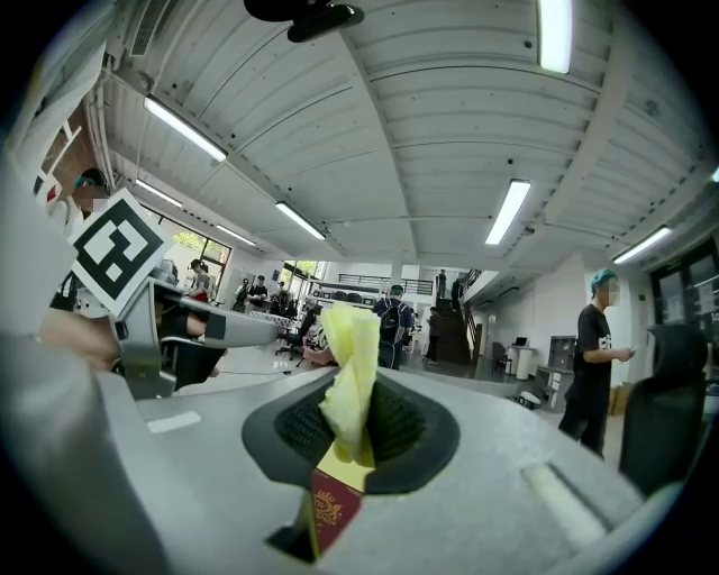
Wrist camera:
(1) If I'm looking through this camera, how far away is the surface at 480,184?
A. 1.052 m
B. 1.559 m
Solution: B
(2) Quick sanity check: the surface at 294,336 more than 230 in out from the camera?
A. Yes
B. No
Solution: B
